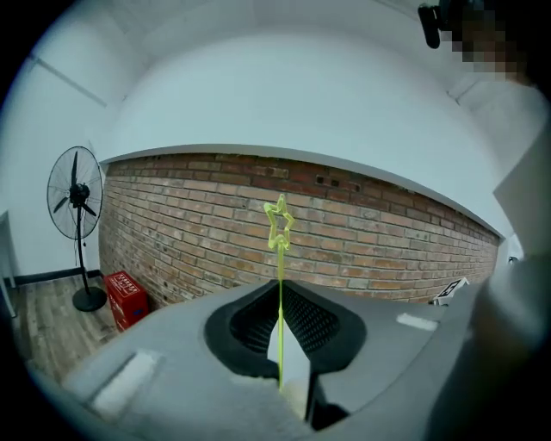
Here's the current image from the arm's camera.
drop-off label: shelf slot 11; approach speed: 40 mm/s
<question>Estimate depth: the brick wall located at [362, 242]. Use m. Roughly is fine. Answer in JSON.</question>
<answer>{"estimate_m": 0.55}</answer>
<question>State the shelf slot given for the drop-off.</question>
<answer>The drop-off is shelf slot 11.</answer>
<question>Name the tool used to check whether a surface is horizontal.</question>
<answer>A spirit level</answer>
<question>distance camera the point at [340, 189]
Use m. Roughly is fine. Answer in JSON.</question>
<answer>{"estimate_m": 0.57}</answer>
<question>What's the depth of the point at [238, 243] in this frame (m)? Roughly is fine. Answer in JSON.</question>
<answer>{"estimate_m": 0.60}</answer>
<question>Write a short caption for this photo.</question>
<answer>Star-topped stick in front of a brick wall</answer>
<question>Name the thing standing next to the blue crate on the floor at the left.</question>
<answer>The crate is red rather than blue, and a black standing fan is next to it.</answer>
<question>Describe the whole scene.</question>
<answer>A wide-angle view shows a room with a brick lower wall and a plain white surface above it. A black standing fan and a red box sit on the wood-look floor at the left. In front, a thin yellow-green stick with a star-shaped top rises from a dark gripper over a grey surface.</answer>
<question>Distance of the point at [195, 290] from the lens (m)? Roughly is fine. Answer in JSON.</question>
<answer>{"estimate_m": 0.62}</answer>
